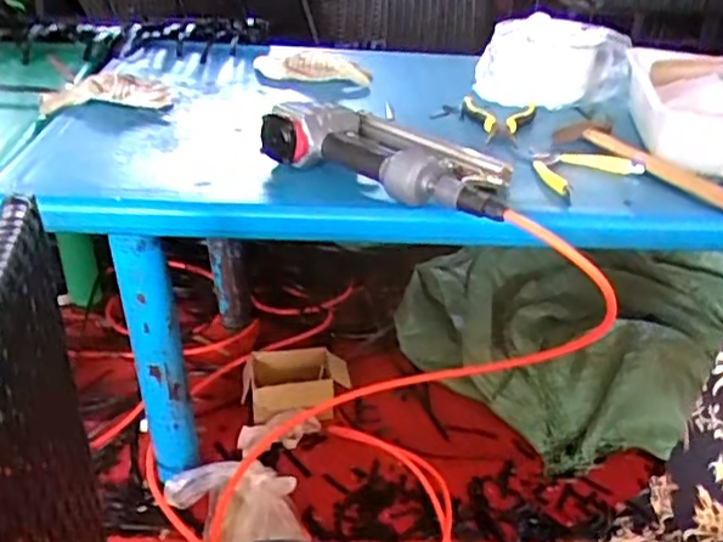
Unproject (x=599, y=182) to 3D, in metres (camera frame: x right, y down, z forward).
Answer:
(0.267, -0.099, 0.790)

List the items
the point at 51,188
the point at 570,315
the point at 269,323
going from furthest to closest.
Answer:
the point at 269,323 → the point at 570,315 → the point at 51,188

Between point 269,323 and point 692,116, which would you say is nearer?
point 692,116

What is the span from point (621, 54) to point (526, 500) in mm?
672

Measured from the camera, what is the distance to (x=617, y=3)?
1625 millimetres

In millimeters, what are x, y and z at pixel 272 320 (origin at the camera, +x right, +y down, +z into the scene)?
(-180, 100, 1459)

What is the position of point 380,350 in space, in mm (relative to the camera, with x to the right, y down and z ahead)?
(37, 152, 1361)

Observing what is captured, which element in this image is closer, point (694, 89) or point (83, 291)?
point (694, 89)

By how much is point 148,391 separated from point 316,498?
29.9 centimetres

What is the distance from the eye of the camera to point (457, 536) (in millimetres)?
1007

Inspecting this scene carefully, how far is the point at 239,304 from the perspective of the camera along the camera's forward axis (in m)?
1.442

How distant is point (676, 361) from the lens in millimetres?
1092

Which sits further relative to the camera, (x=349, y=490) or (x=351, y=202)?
(x=349, y=490)

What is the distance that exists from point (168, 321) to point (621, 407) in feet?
2.297

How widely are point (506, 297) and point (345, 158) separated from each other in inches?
24.49

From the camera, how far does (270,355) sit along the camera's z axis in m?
1.232

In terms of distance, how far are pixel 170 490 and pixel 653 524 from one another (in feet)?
2.604

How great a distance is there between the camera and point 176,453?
3.318 ft

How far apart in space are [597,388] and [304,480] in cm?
49.0

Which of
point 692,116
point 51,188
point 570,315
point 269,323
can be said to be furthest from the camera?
point 269,323

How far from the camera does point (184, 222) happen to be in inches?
29.48

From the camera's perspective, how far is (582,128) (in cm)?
93.3

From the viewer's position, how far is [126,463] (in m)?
1.109
